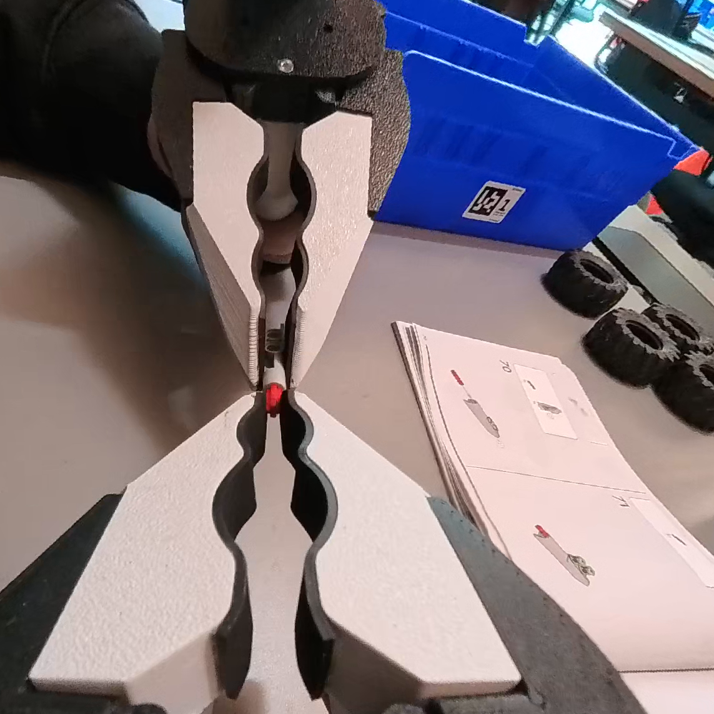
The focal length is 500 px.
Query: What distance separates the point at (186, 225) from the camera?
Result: The distance between the lens and the point at (186, 225) is 0.174 m.
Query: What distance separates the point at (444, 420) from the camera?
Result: The distance between the lens and the point at (444, 420) is 0.268 m.
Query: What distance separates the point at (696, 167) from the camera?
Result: The distance between the lens and the point at (696, 167) is 2.620 m.
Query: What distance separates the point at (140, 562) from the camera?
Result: The distance between the lens and the point at (140, 562) is 0.070 m.
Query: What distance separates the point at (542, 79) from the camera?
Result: The distance between the lens and the point at (542, 79) is 0.587 m.
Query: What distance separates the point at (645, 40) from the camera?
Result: The distance between the lens and the point at (645, 40) is 1.975 m.
